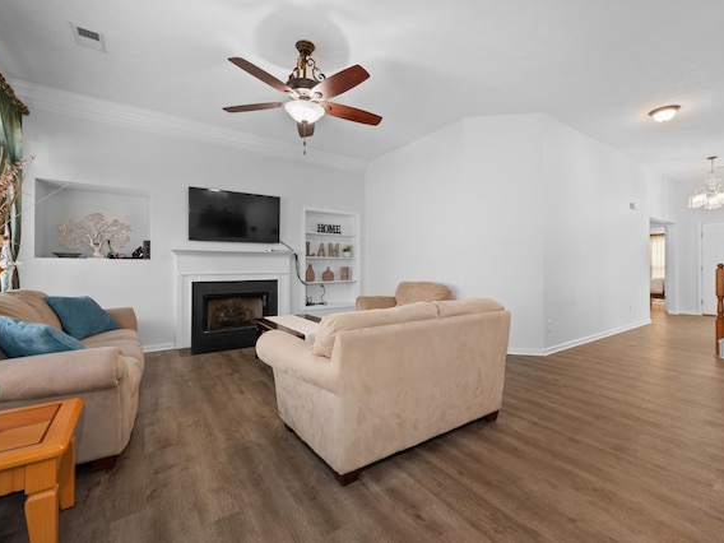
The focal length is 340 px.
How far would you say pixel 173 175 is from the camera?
453 centimetres

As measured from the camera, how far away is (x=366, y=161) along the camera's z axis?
6090 mm

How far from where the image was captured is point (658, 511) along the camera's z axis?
4.86ft

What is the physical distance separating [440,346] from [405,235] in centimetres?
349

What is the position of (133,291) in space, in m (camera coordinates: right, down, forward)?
(-2.83, 0.24, 4.30)

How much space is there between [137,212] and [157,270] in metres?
0.90

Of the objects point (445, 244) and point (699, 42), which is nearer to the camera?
point (699, 42)

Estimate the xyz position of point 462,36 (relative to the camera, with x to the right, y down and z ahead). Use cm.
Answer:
(84, -195, 275)

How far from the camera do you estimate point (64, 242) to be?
4.16 m

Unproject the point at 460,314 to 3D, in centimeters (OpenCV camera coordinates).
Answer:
(63, 27, 211)

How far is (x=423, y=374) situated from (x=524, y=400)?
1.39 metres

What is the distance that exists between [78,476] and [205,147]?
4.06m

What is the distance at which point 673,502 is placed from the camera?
153 centimetres

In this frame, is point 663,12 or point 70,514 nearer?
point 70,514

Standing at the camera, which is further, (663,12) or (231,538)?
(663,12)

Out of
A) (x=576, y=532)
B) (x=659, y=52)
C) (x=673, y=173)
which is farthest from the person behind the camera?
(x=673, y=173)

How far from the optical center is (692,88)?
11.5 feet

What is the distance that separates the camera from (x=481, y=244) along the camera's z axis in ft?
14.2

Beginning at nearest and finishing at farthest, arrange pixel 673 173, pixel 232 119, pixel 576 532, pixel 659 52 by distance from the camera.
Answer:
pixel 576 532 < pixel 659 52 < pixel 232 119 < pixel 673 173

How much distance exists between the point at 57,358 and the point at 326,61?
300 cm

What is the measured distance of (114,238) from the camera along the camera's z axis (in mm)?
4442

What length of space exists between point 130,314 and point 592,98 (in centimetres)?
563

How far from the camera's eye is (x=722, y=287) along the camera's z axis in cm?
405
